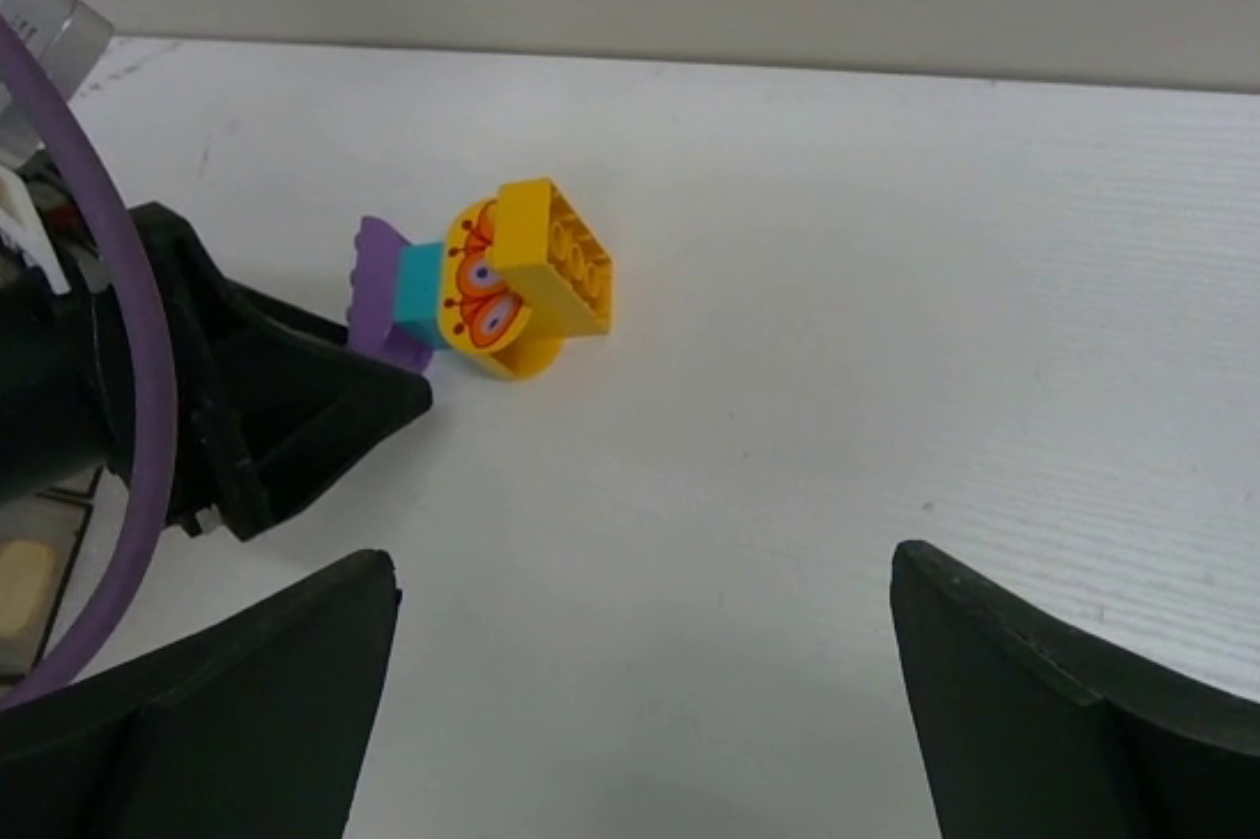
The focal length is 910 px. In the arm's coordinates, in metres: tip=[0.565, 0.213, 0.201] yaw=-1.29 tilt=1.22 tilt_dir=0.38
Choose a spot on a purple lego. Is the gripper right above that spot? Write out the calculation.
Purple lego: at (380, 244)
Where the gripper would land: (793, 665)
Offset right in the image ≈ -0.145 m
Offset up in the image ≈ 0.161 m
Image right, in the arm's axes = (cos(yaw), sin(yaw)) = (cos(-1.29), sin(-1.29)) = (0.277, -0.961)
Image up, in the arm's axes = (-sin(yaw), cos(yaw)) = (0.961, 0.277)
Move = offset right · image right + offset up · image up = -0.145 · (0.277, -0.961) + 0.161 · (0.961, 0.277) = (0.115, 0.184) m
Target = tip + move = (0.565, 0.213) + (0.115, 0.184) = (0.680, 0.397) m
Distance to move = √(0.115² + 0.184²) = 0.217 m
Lined up (within 0.02 m)? 0.217 ≥ 0.02, so no
